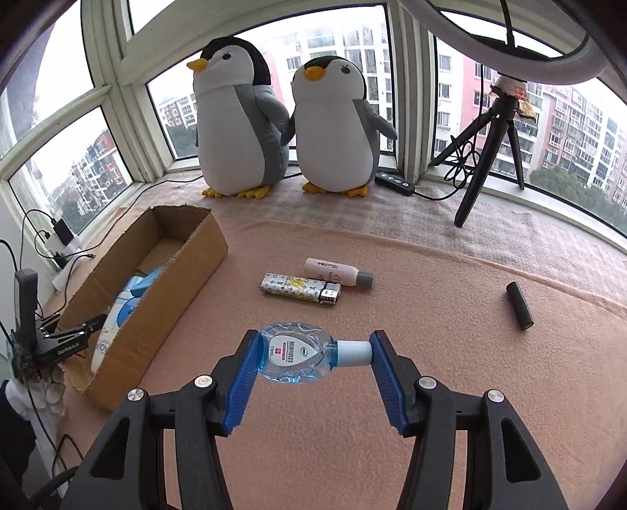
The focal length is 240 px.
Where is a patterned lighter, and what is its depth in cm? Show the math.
Location: (299, 288)
Endpoints: (261, 281), (339, 295)
Size in pixels = √((339 - 261)² + (295 - 281)²) = 79 px
Actual size ≈ 8.3 cm
Depth = focal length · actual size / size in pixels = 240 · 8.3 / 79 = 25.2 cm
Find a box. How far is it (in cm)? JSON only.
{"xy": [183, 270], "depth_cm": 23.3}
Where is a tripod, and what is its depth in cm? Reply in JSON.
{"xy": [490, 143], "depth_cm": 21.1}
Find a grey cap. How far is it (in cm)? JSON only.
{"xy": [365, 280], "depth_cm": 23.0}
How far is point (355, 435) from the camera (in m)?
0.153
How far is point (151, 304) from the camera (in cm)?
19.7
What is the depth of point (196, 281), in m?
0.257
